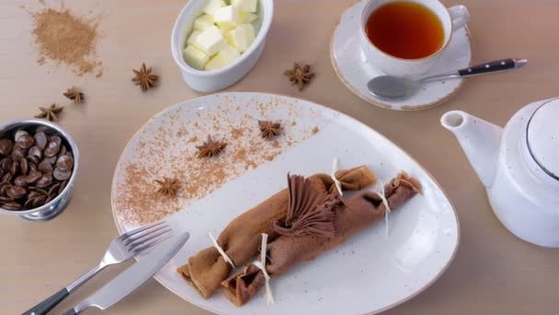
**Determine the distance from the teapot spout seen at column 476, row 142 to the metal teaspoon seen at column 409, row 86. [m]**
0.098 m

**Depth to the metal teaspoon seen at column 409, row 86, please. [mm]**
674 mm

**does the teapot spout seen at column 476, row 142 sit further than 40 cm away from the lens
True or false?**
true

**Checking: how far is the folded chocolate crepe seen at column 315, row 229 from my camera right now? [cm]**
61.0 cm

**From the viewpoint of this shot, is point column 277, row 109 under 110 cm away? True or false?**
true

